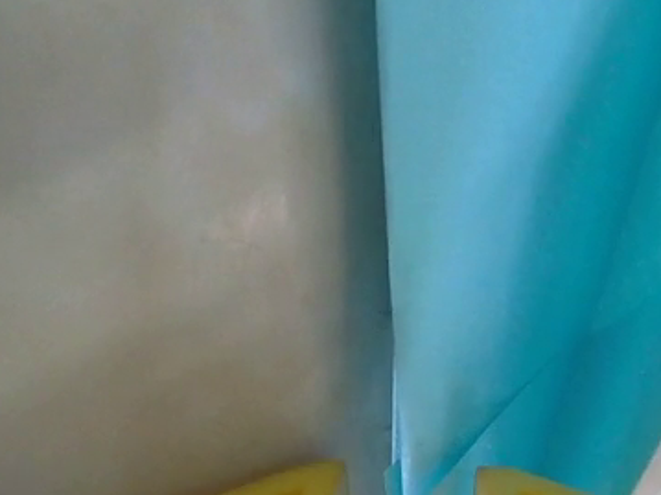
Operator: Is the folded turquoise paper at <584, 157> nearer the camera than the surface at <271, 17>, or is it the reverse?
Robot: That would be the surface at <271, 17>.
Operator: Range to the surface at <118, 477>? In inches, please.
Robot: About 3.0 inches from the camera.
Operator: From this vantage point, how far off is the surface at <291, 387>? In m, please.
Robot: 0.087 metres.
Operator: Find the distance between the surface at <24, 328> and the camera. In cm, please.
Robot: The depth is 6.6 centimetres.
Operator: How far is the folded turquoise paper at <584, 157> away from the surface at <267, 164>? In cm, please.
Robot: About 5.3 centimetres.
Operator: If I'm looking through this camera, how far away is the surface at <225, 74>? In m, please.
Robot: Depth: 0.070 metres.
